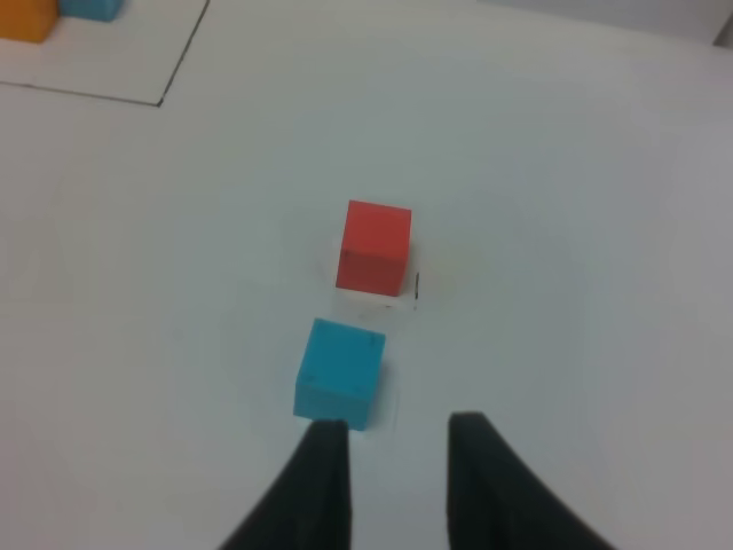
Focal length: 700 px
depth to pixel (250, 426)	14.4 in
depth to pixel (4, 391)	14.2 in
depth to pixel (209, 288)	16.5 in
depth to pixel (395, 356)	16.0 in
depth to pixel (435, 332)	16.6 in
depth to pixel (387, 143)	20.6 in
